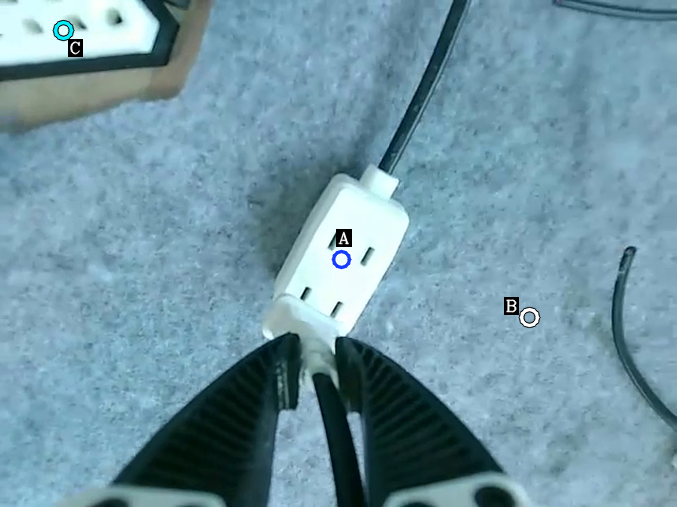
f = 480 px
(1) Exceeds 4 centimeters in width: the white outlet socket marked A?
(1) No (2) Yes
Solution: 1
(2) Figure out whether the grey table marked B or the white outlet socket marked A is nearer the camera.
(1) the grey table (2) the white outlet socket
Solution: 2
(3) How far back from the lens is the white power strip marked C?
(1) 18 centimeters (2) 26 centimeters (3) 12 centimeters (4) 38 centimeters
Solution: 3
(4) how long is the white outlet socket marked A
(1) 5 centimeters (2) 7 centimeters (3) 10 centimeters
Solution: 1
